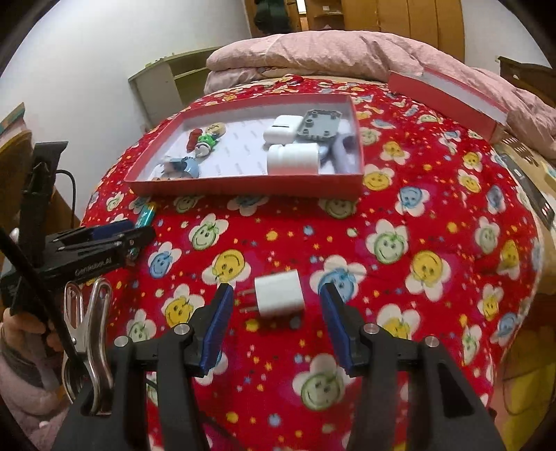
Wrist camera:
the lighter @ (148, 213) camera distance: 8.3 in.
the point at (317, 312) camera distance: 5.5 in.
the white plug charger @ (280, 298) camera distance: 4.7 in.
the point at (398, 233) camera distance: 6.2 in.
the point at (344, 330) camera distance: 3.0 in.
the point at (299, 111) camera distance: 10.8 in.
